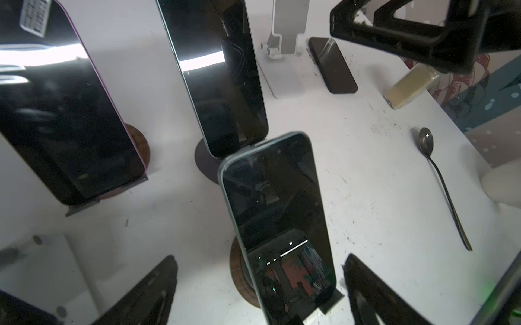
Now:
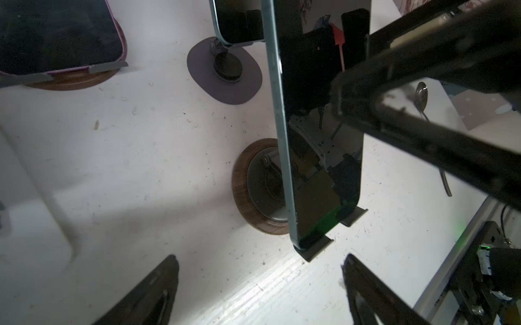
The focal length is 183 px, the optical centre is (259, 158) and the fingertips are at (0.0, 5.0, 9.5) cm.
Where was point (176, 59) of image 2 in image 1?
[186, 155]
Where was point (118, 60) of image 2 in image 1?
[141, 177]
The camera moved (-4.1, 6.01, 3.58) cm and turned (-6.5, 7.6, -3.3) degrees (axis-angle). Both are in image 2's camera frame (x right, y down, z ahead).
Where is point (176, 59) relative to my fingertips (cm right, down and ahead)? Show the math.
Match in image 1: (186, 155)
Lens distortion: small, but non-square pixels can throw off triangulation
Depth by eye ≈ 19.2 cm
Right of the camera ≈ -8.7 cm
Down from the camera ≈ -9.8 cm
Offset = (right, down, depth) - fingertips = (-8.7, -9.8, 19.2) - (0.0, 5.0, 9.5) = (-8.7, -14.8, 9.7) cm
Between the fingers? no
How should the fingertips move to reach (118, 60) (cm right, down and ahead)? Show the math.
Match in image 1: (141, 177)
Lens distortion: small, but non-square pixels can throw off triangulation
Depth by eye ≈ 13.8 cm
Right of the camera ≈ -10.7 cm
Down from the camera ≈ -7.0 cm
Offset = (right, down, depth) - fingertips = (-10.7, -7.0, 13.8) - (0.0, 5.0, 9.5) = (-10.7, -12.0, 4.3) cm
Between the fingers? no
